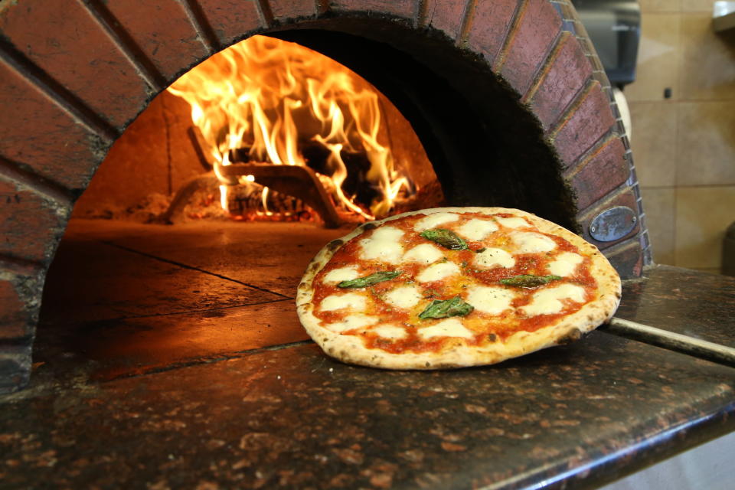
> Could you figure out which of pixel x=579, y=414 and the pizza at x=455, y=290 is farther away?
the pizza at x=455, y=290
> Give me the depth of the red brick at x=561, y=82. Roughly is fine.
113 centimetres
> depth from camera for the pizza crust at x=457, y=345
Roughly is fine.
87 centimetres
> Of the two, pixel x=441, y=325 and pixel x=517, y=53, which is closest to the camera?
pixel x=441, y=325
